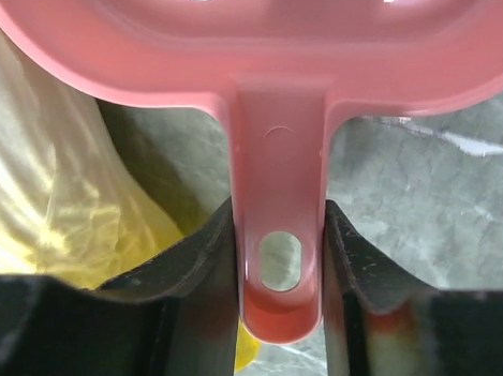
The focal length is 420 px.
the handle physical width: 26 mm
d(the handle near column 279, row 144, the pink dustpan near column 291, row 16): 39 mm
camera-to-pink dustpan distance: 124 mm
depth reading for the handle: 116 mm
